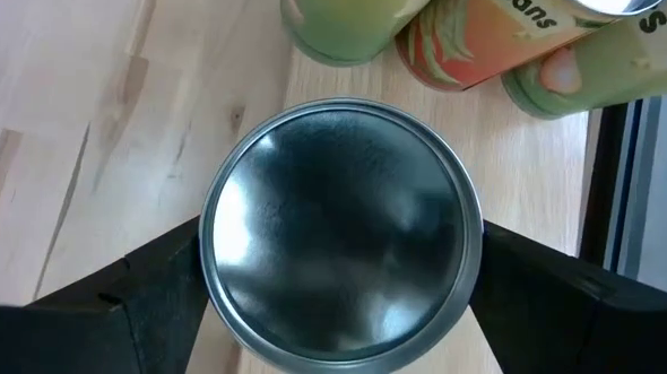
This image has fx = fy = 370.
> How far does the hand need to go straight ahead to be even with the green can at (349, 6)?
6.4 centimetres
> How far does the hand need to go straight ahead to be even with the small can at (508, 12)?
5.4 centimetres
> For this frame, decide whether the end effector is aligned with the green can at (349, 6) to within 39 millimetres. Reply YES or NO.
NO
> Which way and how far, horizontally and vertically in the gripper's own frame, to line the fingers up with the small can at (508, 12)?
6.6 centimetres right / 6.4 centimetres up
